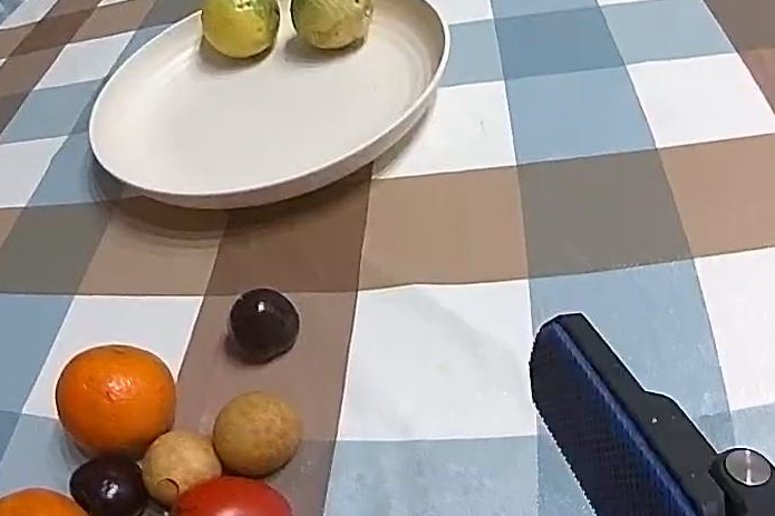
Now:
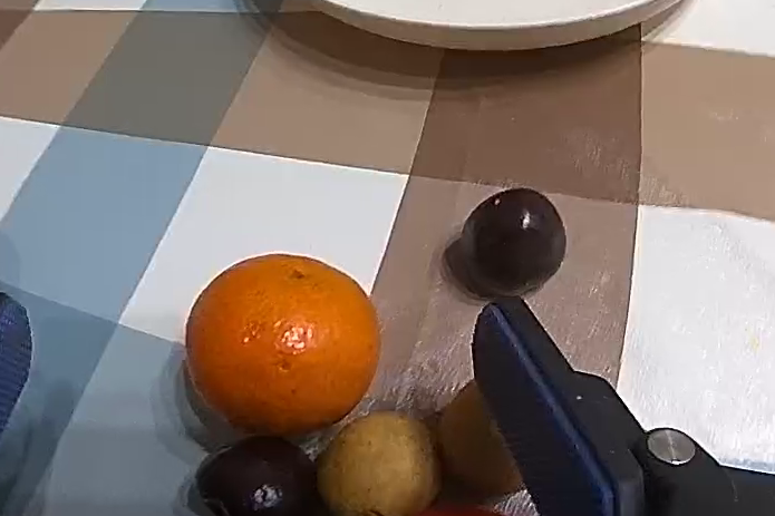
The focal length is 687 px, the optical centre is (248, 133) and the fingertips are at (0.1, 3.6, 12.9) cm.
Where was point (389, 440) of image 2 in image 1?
[177, 440]
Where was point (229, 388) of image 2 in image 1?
[79, 421]
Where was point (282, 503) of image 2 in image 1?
[121, 493]
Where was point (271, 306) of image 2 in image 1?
[98, 367]
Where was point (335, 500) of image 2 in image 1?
[149, 482]
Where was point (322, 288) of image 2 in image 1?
[129, 358]
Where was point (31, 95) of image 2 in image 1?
out of view
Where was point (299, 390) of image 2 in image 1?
[120, 416]
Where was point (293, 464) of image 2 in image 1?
[129, 469]
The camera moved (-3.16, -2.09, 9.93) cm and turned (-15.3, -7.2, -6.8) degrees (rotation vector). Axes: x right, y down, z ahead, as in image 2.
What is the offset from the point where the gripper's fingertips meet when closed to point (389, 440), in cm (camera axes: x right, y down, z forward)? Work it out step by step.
In image 1: (177, 440)
Lens distortion: large, but it has little effect on this depth
Corrected for the turn = (177, 440) rotated by (15.3, 7.2, 6.8) degrees = (243, 233)
Shift in y = 233 − 440 = -207 px
Pixels from centre = 233 − 133 = 100 px
Depth = (focal length × move down − pixels from centre × move ahead) ÷ shift = (687 × (-2.09) − 100 × 9.93) ÷ (-207) = (-1435.83 − 993) ÷ (-207) = -2428.83 ÷ (-207) = 11.7 cm
Right of the camera ≈ 2.6 cm
Down from the camera ≈ 5.7 cm
Offset = (right, down, depth) − fingertips = (2.6, 5.7, 11.7) − (0.1, 3.6, 12.9) = (2.5, 2.1, -1.2) cm
Would the fingertips close on that exact spot? maybe
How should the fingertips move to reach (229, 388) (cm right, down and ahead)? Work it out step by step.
In image 1: (79, 421)
Lens distortion: too large to triangulate
Depth by eye ≈ 13.2 cm
Right of the camera ≈ -0.4 cm
Down from the camera ≈ 5.2 cm
Offset = (right, down, depth) − fingertips = (-0.4, 5.2, 13.2) − (0.1, 3.6, 12.9) = (-0.5, 1.6, 0.3) cm
Would the fingertips close on that exact spot? maybe
